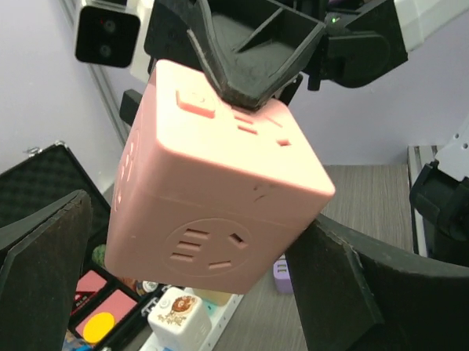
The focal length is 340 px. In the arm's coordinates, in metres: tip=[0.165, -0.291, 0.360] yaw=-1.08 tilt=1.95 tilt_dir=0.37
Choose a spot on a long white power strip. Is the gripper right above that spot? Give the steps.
Long white power strip: at (220, 313)
Spot straight below the gripper: (184, 205)
Error right in the picture ≈ -0.051 m (measured in the arm's xy plane; from this camera angle, the point appears right of the landing spot)
Error up in the picture ≈ 0.196 m (measured in the arm's xy plane; from this camera angle, the point appears below the landing spot)
Picture right, in the arm's axes = (cos(yaw), sin(yaw)) = (cos(-1.08), sin(-1.08)) = (0.471, -0.882)
Picture up, in the arm's axes = (-sin(yaw), cos(yaw)) = (0.882, 0.471)
Move = error right · picture right + error up · picture up = -0.051 · (0.471, -0.882) + 0.196 · (0.882, 0.471) = (0.149, 0.137) m
New position = tip + move = (0.165, -0.291) + (0.149, 0.137) = (0.314, -0.154) m
Length of the move = √(0.149² + 0.137²) = 0.202 m
Lined up (within 0.02 m)? 0.202 ≥ 0.02, so no
